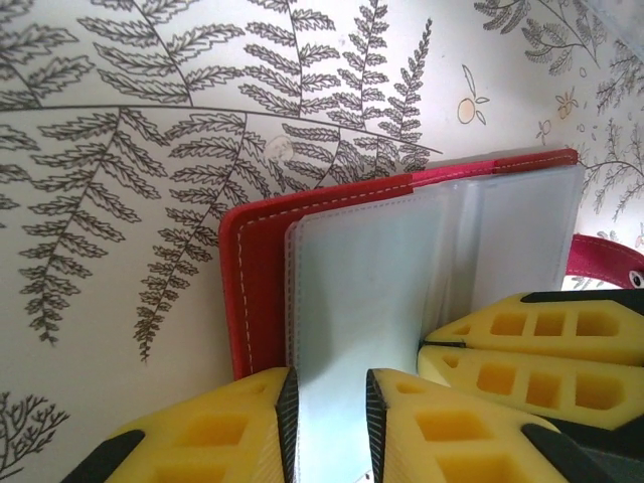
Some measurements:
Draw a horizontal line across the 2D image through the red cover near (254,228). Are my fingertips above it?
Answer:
No.
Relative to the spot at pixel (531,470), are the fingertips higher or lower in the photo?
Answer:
Higher.
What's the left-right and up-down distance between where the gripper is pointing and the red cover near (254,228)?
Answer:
Left by 0.7 inches, up by 1.5 inches.
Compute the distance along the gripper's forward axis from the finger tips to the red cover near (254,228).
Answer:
0.3 inches.
